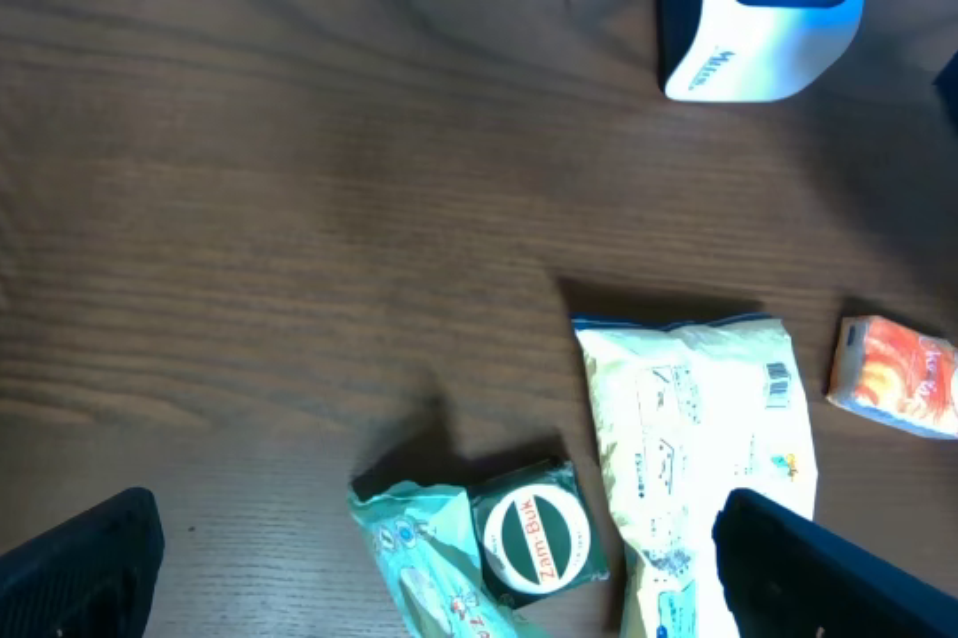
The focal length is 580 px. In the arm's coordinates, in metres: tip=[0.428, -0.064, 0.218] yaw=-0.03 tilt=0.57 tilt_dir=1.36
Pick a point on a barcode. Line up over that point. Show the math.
Barcode: at (777, 373)
Where the gripper would land: (383, 424)
Gap right in the picture ~ 0.200 m
Gap up in the picture ~ 0.029 m
Picture right, in the arm's axes = (cos(yaw), sin(yaw)) = (cos(-0.03), sin(-0.03)) = (1.000, -0.030)
Picture up, in the arm's axes = (-sin(yaw), cos(yaw)) = (0.030, 1.000)
Move = gap right * picture right + gap up * picture up = 0.200 * (1.000, -0.030) + 0.029 * (0.030, 1.000) = (0.201, 0.023) m
Goal = tip + move = (0.428, -0.064) + (0.201, 0.023) = (0.629, -0.041) m
Length of the move = sqrt(0.201**2 + 0.023**2) = 0.202 m
Lined up already (within 0.02 m)? 0.202 >= 0.02, so no
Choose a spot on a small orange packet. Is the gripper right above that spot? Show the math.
Small orange packet: at (903, 378)
Where the gripper would land: (383, 424)
Gap right in the picture ~ 0.284 m
Gap up in the picture ~ 0.028 m
Picture right, in the arm's axes = (cos(yaw), sin(yaw)) = (cos(-0.03), sin(-0.03)) = (1.000, -0.030)
Picture up, in the arm's axes = (-sin(yaw), cos(yaw)) = (0.030, 1.000)
Move = gap right * picture right + gap up * picture up = 0.284 * (1.000, -0.030) + 0.028 * (0.030, 1.000) = (0.285, 0.019) m
Goal = tip + move = (0.428, -0.064) + (0.285, 0.019) = (0.713, -0.045) m
Length of the move = sqrt(0.285**2 + 0.019**2) = 0.286 m
Lined up (within 0.02 m)? 0.286 >= 0.02, so no
